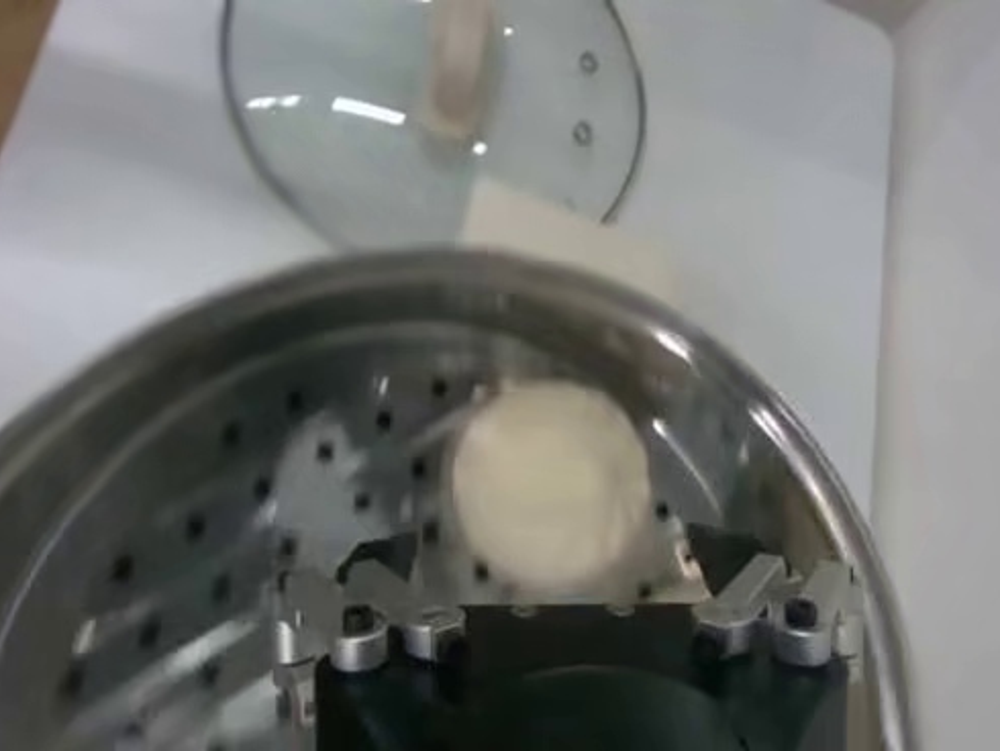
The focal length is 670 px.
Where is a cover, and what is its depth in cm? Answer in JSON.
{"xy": [337, 121], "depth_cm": 42.7}
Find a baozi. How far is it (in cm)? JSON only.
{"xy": [552, 490], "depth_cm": 22.6}
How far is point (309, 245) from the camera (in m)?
0.407
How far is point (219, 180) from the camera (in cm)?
40.0
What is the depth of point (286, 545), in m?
0.237
